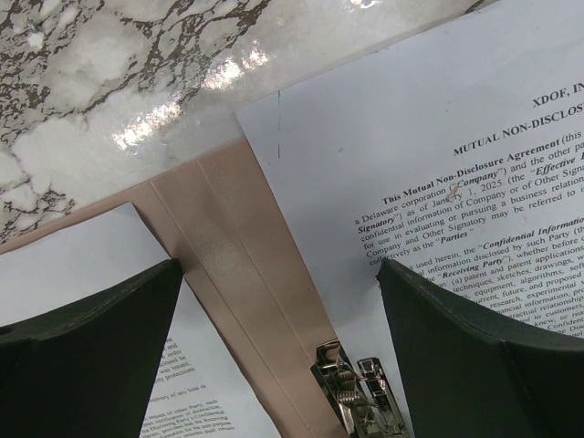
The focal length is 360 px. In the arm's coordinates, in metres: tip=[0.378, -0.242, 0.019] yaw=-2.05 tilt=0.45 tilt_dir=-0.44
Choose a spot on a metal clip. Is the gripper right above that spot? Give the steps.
Metal clip: pixel (374, 417)
Spot straight below the gripper: (279, 265)
Offset right in the picture ~ 0.049 m
Offset up in the picture ~ -0.095 m
Picture right, in the arm's axes = (cos(yaw), sin(yaw)) = (cos(-2.05), sin(-2.05)) = (-0.461, -0.887)
Picture up, in the arm's axes = (-sin(yaw), cos(yaw)) = (0.887, -0.461)
Move = offset right * picture right + offset up * picture up = 0.049 * (-0.461, -0.887) + (-0.095) * (0.887, -0.461) = (-0.107, 0.000) m
Goal = tip + move = (0.378, -0.242) + (-0.107, 0.000) = (0.271, -0.242) m
Distance to move = sqrt((-0.107)**2 + 0.000**2) = 0.107 m
Lined up (within 0.02 m)? 0.107 >= 0.02, so no
